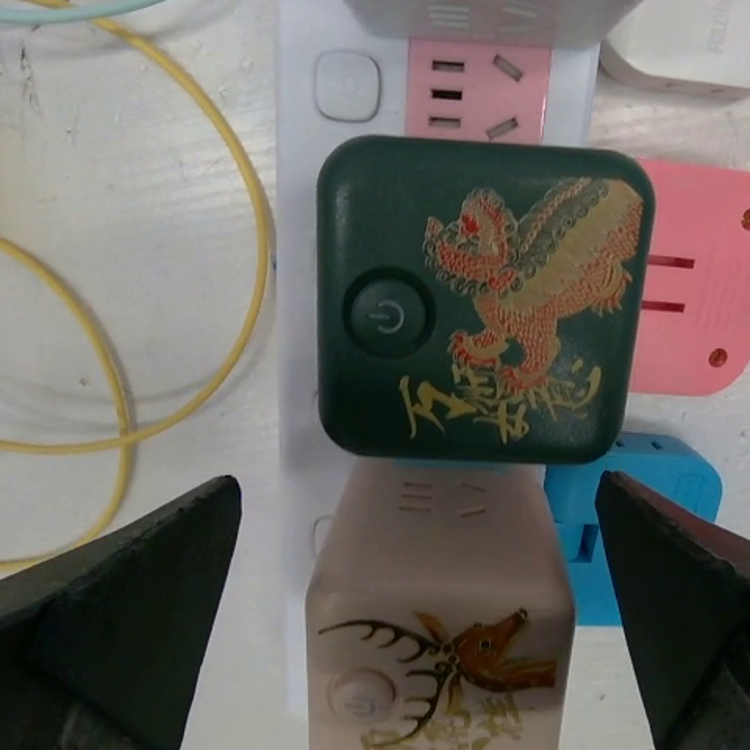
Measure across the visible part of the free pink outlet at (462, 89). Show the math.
Real size ≈ 3.3 cm
Endpoints: (407, 86), (546, 95)
Apparent size = √((546 − 407)² + (95 − 86)²) = 139 px
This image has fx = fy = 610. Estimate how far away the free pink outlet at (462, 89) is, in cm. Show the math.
Distance from the camera = focal length × real size / apparent size = 610 × 3.3 / 139 = 14.5 cm
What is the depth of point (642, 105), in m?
0.172
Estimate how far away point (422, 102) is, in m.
0.145
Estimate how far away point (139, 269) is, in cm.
18.8
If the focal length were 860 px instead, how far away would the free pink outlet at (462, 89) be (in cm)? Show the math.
Distance from the camera = focal length × real size / apparent size = 860 × 3.3 / 139 = 20.4 cm
